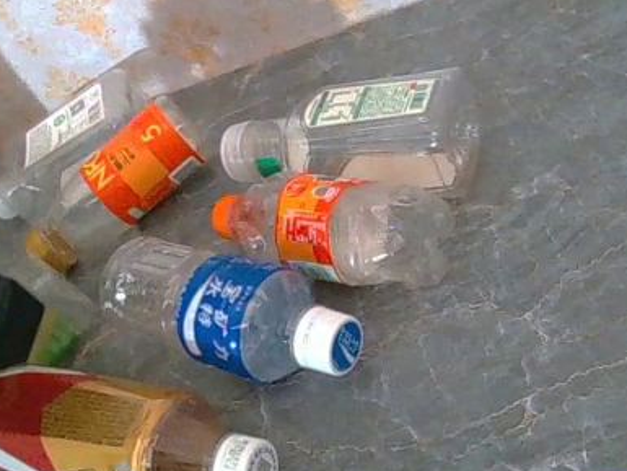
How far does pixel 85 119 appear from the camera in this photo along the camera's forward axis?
52.6 centimetres

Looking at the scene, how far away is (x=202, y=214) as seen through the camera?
0.467m

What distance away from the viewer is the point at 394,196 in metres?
0.322

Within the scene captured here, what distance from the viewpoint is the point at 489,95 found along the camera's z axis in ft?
1.372

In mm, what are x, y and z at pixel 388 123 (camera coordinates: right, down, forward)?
(40, -60, 353)

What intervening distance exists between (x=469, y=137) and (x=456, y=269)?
0.269 feet

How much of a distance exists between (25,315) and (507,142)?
11.79 inches

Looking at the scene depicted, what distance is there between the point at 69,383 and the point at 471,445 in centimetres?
20.7

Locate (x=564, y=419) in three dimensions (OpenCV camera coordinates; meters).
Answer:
(0.108, 0.080, 0.277)

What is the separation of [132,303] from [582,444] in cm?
23.8

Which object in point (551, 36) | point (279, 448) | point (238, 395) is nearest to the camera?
point (279, 448)

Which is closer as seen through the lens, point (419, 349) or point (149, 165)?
point (419, 349)

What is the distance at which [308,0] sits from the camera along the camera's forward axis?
52.6 cm

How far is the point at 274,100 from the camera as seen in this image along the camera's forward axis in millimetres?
518

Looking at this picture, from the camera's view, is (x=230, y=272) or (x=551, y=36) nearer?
(x=230, y=272)

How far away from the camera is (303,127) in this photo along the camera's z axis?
15.07 inches

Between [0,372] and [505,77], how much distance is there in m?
0.358

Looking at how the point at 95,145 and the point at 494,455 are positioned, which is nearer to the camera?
the point at 494,455

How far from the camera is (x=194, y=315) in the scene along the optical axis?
1.058 ft

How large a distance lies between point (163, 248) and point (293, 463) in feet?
0.471

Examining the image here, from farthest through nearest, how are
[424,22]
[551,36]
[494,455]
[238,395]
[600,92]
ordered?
1. [424,22]
2. [551,36]
3. [600,92]
4. [238,395]
5. [494,455]

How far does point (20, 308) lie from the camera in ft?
1.147

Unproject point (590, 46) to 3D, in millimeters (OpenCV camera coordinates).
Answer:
(168, -115, 408)
